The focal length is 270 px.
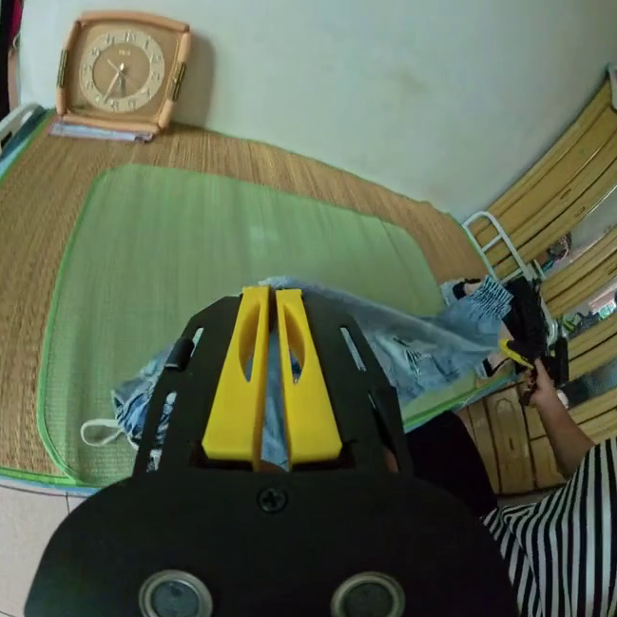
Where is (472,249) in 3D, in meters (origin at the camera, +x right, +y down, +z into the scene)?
(1.092, -0.373, 1.559)

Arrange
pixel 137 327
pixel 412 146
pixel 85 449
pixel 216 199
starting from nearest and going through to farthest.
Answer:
pixel 85 449, pixel 137 327, pixel 216 199, pixel 412 146

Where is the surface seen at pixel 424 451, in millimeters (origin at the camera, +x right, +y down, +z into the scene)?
(328, 388, 643)

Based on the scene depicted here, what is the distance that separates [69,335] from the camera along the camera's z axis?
0.352 meters

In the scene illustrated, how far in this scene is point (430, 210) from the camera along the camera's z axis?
1471 millimetres

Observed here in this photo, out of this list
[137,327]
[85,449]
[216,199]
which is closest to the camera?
[85,449]

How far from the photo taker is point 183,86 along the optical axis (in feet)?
2.098

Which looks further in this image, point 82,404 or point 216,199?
point 216,199

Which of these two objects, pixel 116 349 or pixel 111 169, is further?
pixel 111 169

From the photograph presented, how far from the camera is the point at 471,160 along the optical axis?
1.218 metres

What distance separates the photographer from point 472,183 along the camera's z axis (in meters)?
1.385

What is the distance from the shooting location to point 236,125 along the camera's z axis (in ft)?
2.749

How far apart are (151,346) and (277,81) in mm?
934

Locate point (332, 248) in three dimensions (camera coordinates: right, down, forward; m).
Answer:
(0.075, -0.185, 0.814)

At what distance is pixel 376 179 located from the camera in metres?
1.245

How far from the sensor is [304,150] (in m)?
1.015

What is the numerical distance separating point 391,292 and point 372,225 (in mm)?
308

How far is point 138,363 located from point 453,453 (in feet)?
2.686

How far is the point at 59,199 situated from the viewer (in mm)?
431

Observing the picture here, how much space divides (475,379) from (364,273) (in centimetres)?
62.1

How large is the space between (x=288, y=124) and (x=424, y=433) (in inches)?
45.58

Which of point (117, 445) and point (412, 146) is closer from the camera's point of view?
point (117, 445)

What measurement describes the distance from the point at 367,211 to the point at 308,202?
307mm
